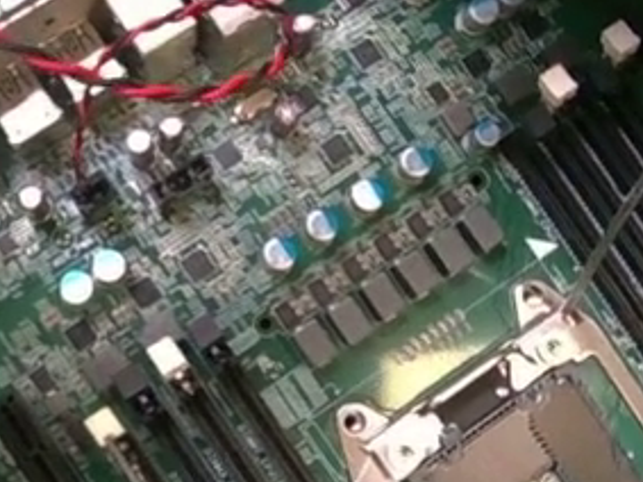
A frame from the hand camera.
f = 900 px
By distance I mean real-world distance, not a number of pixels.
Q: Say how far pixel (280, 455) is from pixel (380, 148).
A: about 8.2 centimeters
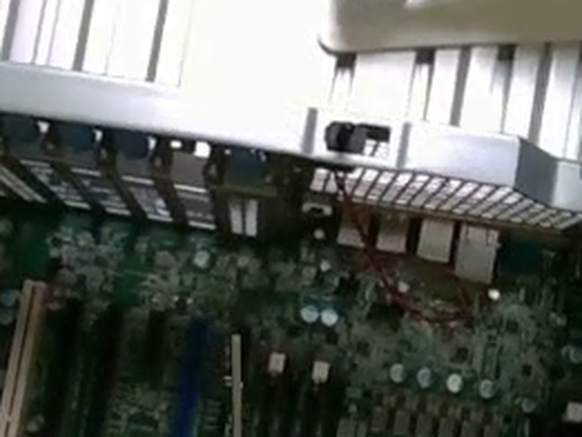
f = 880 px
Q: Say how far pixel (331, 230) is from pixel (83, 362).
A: about 13.6 centimeters
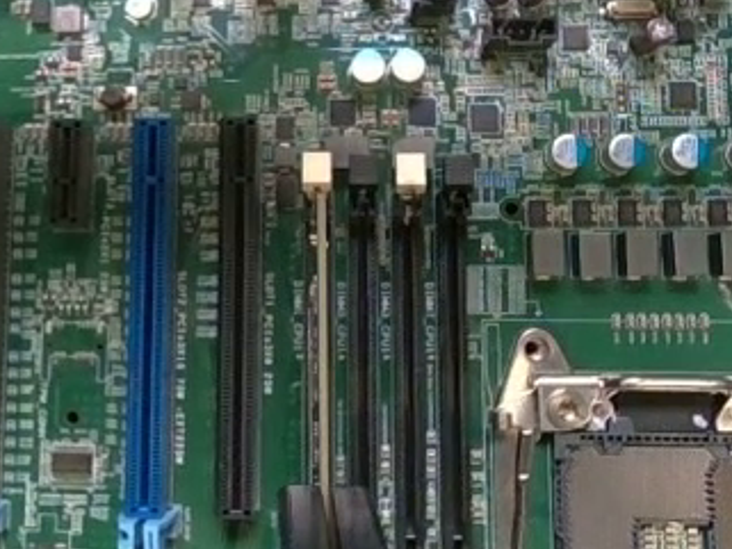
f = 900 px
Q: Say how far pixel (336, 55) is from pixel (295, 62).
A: about 1.0 centimeters
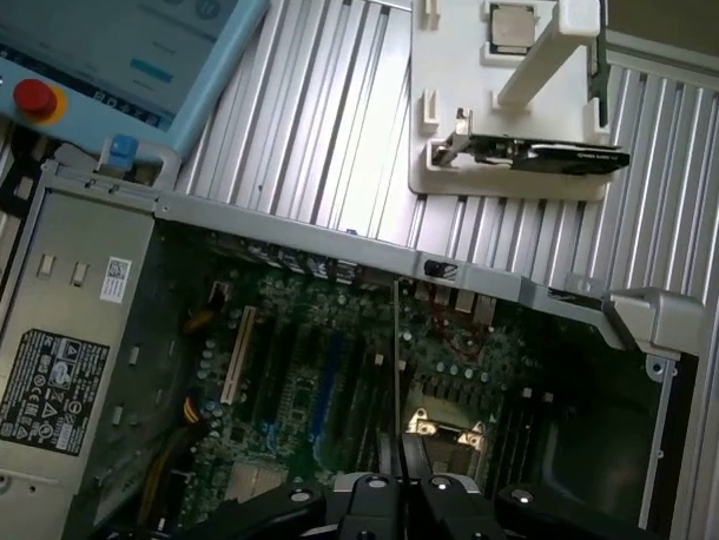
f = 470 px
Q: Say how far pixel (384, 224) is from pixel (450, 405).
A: about 18.0 centimeters
